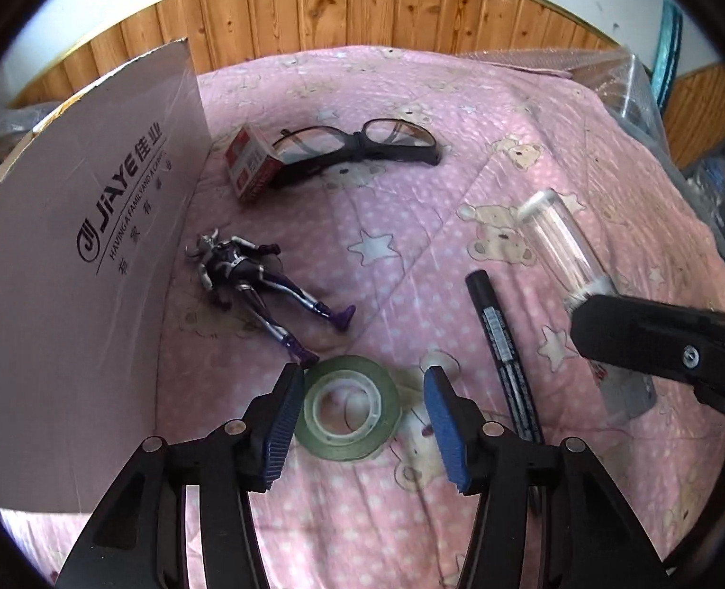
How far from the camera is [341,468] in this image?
0.110m

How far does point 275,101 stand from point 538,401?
1.264 feet

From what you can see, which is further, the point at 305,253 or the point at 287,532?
the point at 305,253

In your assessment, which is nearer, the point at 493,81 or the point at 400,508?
the point at 400,508

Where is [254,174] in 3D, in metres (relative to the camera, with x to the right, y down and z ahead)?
(-0.071, -0.080, 0.173)

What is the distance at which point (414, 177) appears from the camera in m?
0.207

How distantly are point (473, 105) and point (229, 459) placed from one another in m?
0.410

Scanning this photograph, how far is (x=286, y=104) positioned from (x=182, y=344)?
0.285m

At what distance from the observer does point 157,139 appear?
0.128 m

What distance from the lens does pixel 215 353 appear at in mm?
134

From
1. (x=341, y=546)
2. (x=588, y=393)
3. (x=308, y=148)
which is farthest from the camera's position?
(x=308, y=148)

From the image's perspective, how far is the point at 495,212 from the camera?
192 mm

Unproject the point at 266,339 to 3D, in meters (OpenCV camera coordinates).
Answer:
(-0.048, 0.022, 0.140)

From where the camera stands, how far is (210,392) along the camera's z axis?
0.124 meters

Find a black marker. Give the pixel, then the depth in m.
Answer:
[503, 348], 0.130 m

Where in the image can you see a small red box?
(249, 165)

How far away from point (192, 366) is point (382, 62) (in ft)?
1.674

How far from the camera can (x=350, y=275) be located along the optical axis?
0.528ft

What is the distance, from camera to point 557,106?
0.358m

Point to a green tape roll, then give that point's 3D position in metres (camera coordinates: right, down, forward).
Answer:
[349,408], at (-0.006, 0.051, 0.125)

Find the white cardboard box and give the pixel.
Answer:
(91, 248)
